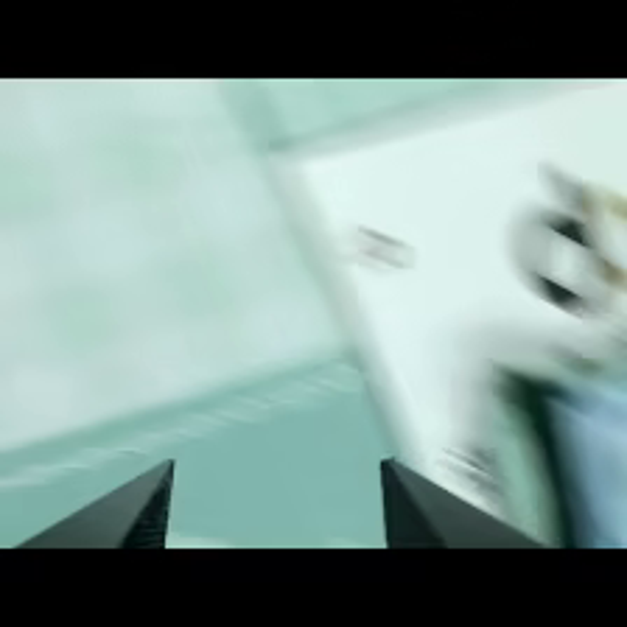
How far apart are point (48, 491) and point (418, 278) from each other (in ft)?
0.979

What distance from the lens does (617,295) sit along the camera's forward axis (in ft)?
1.688

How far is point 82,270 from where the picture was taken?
0.425 meters

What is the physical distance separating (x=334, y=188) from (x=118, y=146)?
15.5 centimetres

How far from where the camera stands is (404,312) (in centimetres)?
47.6

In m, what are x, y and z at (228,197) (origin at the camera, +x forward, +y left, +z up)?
(0.452, 0.031, 0.107)

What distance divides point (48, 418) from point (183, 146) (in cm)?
20.5

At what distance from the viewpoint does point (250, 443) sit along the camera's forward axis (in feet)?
1.455

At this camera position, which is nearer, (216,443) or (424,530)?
(424,530)

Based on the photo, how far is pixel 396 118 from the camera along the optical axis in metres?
0.484

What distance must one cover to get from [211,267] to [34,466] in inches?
6.88

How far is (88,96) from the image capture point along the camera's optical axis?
43.4 cm

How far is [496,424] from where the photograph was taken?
0.482 meters

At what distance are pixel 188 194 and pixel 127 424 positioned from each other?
0.163 m

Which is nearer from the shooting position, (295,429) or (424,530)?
(424,530)

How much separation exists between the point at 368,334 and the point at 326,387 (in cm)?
5.1

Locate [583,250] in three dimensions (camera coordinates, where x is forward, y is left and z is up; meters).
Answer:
(0.511, -0.247, 0.078)

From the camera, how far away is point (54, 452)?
41.4cm

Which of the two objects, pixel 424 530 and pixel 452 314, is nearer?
pixel 424 530

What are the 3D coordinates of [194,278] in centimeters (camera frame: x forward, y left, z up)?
(44.3, 5.4, 4.9)

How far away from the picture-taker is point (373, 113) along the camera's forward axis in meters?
0.481
